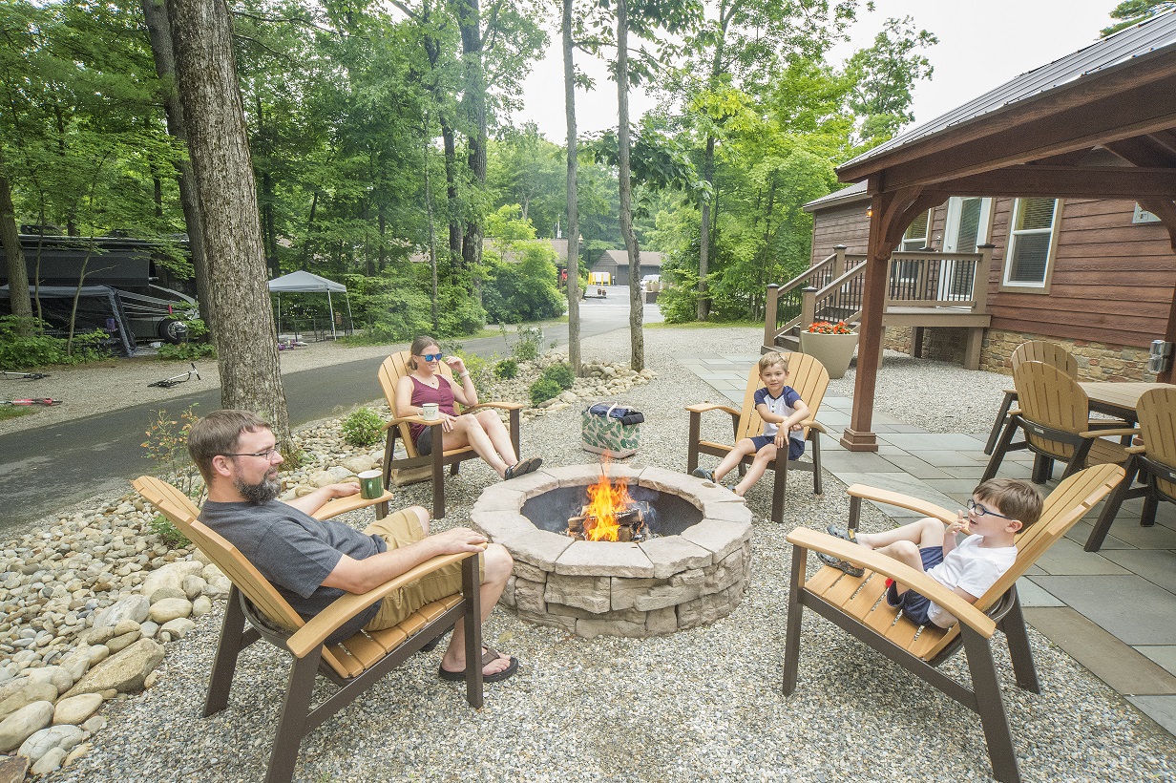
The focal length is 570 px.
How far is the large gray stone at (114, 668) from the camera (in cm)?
214.3
